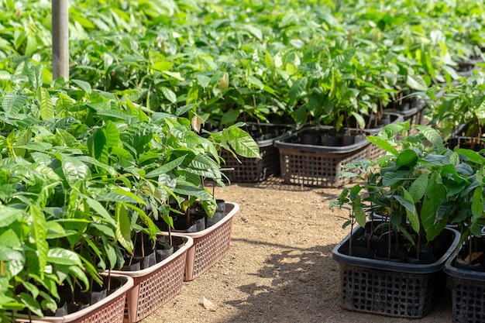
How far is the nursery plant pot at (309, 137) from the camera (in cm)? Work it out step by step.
Opposite edges: (299, 136), (320, 136)
Actual size ≈ 14.5 cm
Apparent size = 320 - 299 = 21 px
Focal length ≈ 750 px
Depth = focal length × actual size / apparent size = 750 × 14.5 / 21 = 517.9 cm
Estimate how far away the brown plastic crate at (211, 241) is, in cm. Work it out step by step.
Opposite edges: (237, 203), (184, 280)
Actual size ≈ 46.3 cm
Apparent size = √((237 - 184)² + (280 - 203)²) = 93 px
Depth = focal length × actual size / apparent size = 750 × 46.3 / 93 = 373.4 cm
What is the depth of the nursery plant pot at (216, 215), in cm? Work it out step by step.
Opposite edges: (224, 200), (207, 227)
Actual size ≈ 16.0 cm
Apparent size = √((224 - 207)² + (227 - 200)²) = 32 px
Depth = focal length × actual size / apparent size = 750 × 16.0 / 32 = 375.0 cm
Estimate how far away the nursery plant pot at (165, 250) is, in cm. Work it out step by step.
Opposite edges: (161, 235), (161, 261)
Actual size ≈ 11.9 cm
Apparent size = 261 - 235 = 26 px
Depth = focal length × actual size / apparent size = 750 × 11.9 / 26 = 343.3 cm
